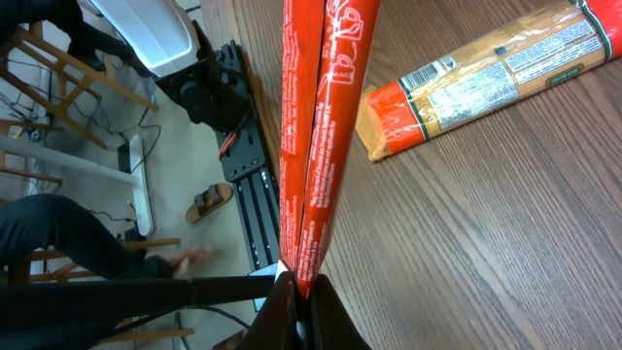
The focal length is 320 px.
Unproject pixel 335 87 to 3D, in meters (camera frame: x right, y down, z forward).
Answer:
(0.006, -0.018, 0.065)

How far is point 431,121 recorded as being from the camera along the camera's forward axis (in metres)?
0.350

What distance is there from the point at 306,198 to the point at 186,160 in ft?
5.824

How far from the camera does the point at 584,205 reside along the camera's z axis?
291 millimetres

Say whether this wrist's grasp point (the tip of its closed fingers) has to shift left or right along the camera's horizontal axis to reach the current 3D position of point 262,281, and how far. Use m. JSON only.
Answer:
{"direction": "left", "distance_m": 0.049}

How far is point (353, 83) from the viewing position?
65mm

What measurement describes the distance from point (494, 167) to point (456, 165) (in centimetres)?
3.7

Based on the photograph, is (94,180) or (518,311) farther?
(94,180)

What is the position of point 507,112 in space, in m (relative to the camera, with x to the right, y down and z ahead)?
(0.218, -0.067, 0.341)

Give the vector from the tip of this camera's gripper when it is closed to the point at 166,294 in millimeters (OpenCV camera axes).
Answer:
(-105, 54, 138)

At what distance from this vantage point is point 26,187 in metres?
2.313

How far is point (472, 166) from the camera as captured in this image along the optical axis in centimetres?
34.2

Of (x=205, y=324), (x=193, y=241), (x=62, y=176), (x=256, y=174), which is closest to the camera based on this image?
(x=256, y=174)

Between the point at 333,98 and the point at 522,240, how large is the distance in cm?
32.3

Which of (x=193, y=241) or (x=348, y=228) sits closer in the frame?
(x=348, y=228)

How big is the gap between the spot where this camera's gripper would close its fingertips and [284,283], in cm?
1.5

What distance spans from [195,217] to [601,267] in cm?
150.3

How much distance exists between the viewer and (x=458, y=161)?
0.350m

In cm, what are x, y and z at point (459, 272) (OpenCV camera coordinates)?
(15.4, 10.1, 32.0)

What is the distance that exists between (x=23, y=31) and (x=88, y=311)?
194.0 cm

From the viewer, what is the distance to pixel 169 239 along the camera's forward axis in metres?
1.570

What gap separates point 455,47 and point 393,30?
0.291ft

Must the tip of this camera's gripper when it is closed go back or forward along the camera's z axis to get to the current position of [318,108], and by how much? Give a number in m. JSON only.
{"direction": "back", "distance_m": 0.026}

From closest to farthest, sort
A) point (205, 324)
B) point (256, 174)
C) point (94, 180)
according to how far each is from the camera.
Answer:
point (256, 174) → point (205, 324) → point (94, 180)

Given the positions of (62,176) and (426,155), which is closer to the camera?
(426,155)

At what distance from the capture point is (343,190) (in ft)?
1.310

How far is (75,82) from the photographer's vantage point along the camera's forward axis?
1.934 meters
